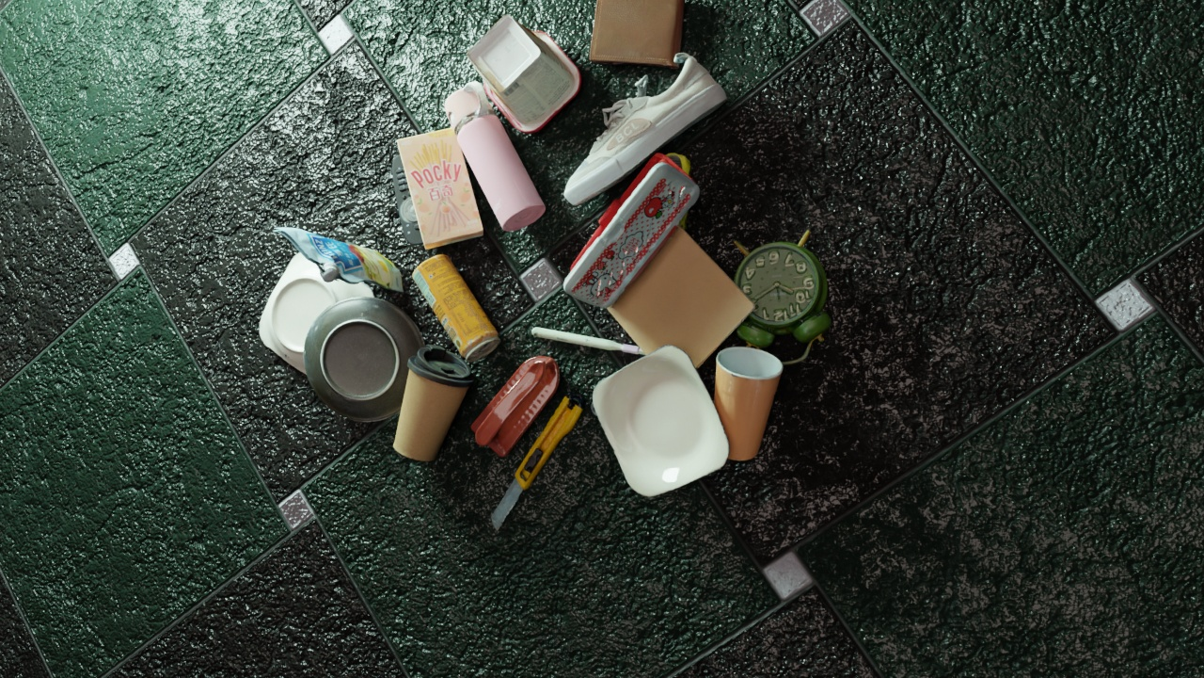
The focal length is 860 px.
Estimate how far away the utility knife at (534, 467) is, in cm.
115.8
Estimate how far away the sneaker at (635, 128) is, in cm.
110.4
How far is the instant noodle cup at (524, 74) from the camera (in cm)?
113.5
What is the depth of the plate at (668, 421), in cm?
107.1
